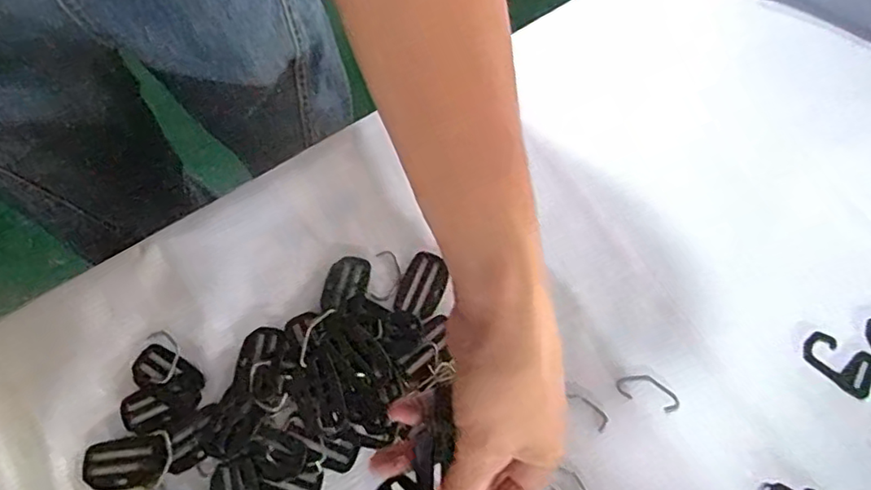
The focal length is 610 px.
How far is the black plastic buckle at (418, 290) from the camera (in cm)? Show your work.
Edges: (435, 254), (410, 314)
Actual span: about 4.3 cm
Apparent span = sqrt((435 - 410)^2 + (314 - 254)^2) = 65 px
Depth = focal length * actual span / apparent span = 610 * 4.3 / 65 = 40.4 cm
